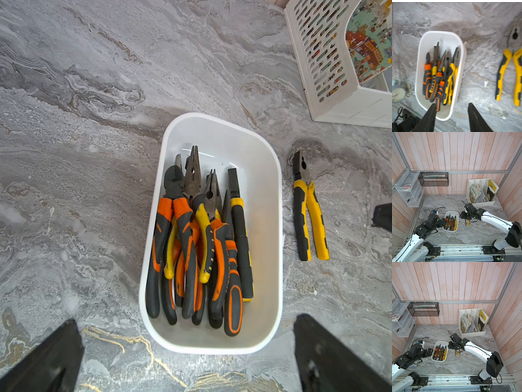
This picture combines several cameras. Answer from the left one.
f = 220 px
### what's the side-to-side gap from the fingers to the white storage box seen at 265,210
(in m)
right 0.103 m

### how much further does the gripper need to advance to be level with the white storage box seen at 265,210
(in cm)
19.2 cm

